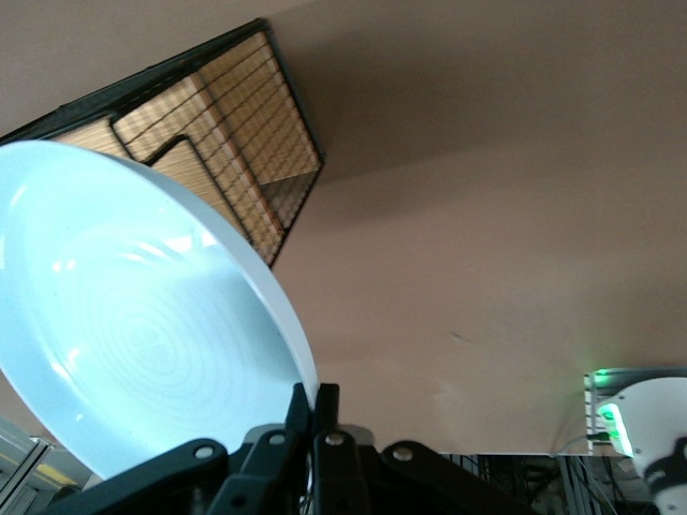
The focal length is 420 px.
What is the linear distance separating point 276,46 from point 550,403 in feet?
2.257

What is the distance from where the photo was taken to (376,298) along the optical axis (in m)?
0.617

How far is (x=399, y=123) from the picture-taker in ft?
1.433

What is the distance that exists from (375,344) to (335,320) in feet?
0.269

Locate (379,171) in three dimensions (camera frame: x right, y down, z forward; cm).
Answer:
(3.8, -10.1, 47.8)

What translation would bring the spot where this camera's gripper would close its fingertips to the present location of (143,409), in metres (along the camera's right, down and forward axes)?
(-0.095, 0.019, 0.051)

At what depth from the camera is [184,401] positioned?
0.202 metres

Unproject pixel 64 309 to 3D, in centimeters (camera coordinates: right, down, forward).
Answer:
(-13.5, 2.4, 19.8)

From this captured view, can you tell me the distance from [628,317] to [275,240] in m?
0.485

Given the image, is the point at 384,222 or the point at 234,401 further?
the point at 384,222

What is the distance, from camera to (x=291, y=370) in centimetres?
16.0

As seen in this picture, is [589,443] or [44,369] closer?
[44,369]

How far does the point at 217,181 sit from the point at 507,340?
0.496m

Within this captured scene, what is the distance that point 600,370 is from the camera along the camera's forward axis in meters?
0.627

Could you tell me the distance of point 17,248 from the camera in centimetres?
18.2

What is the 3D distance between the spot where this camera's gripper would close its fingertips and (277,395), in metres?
0.020

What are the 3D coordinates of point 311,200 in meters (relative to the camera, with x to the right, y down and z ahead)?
(-0.043, -0.074, 0.523)

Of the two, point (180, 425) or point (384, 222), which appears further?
point (384, 222)

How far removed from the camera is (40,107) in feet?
1.661

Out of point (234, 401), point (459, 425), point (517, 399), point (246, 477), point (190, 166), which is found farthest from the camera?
point (459, 425)

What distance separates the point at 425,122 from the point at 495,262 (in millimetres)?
208

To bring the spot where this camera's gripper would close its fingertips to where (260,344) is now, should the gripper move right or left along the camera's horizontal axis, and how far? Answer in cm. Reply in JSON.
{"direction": "left", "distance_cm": 2.3}

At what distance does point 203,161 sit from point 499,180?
316 millimetres

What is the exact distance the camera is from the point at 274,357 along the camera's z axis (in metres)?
0.164

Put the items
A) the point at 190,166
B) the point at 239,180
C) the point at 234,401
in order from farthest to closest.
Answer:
the point at 239,180
the point at 190,166
the point at 234,401

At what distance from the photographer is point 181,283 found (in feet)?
0.549

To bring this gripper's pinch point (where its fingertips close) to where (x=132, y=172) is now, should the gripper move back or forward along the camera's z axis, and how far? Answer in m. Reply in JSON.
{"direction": "back", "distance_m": 0.038}
